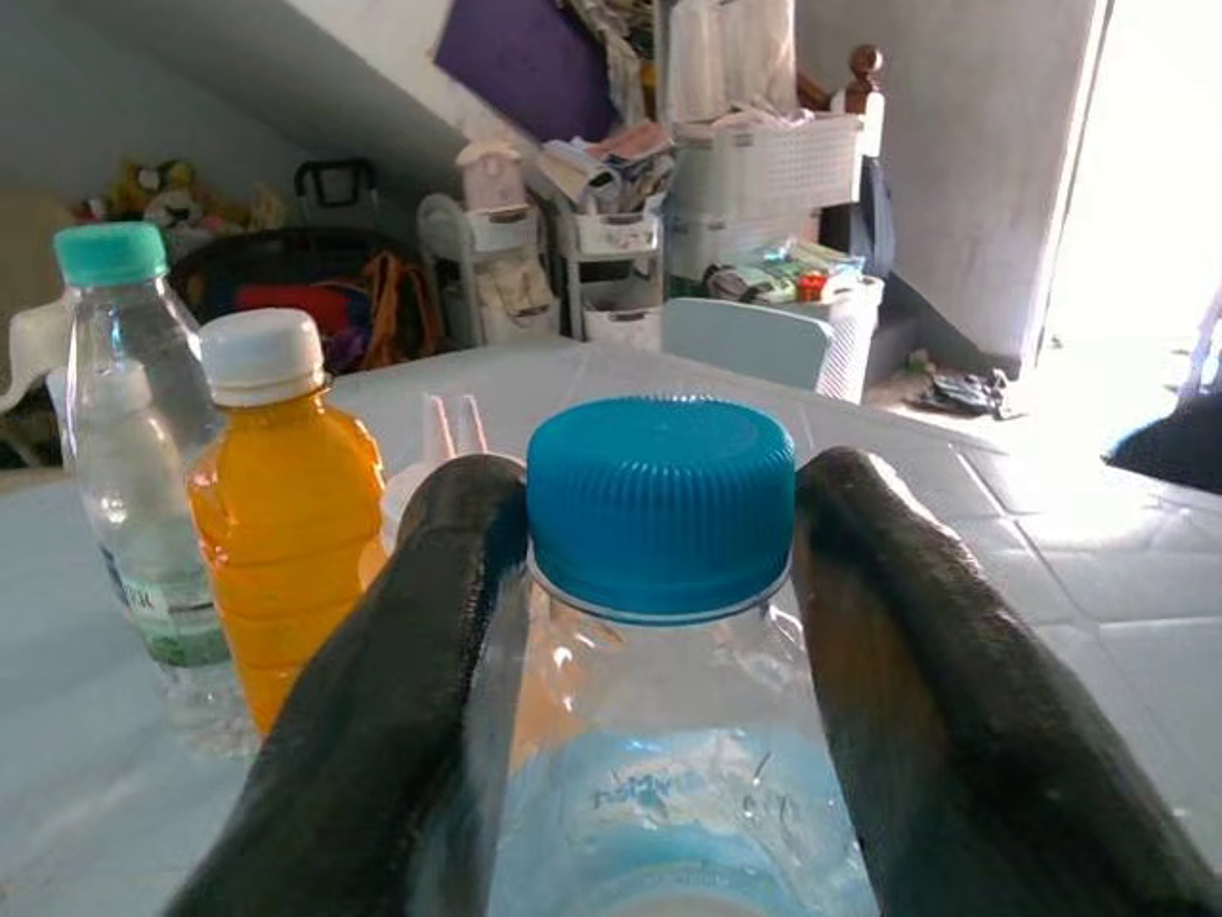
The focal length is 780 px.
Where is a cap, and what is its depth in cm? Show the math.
Location: (659, 497)
Opposite edges: (527, 510), (793, 510)
Size in pixels = 793 - 527 = 266 px
True size ~ 3.1 cm
Depth = focal length * true size / size in pixels = 780 * 3.1 / 266 = 9.1 cm
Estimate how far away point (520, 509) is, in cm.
9.4
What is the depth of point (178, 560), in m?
0.28
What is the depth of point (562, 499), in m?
0.09
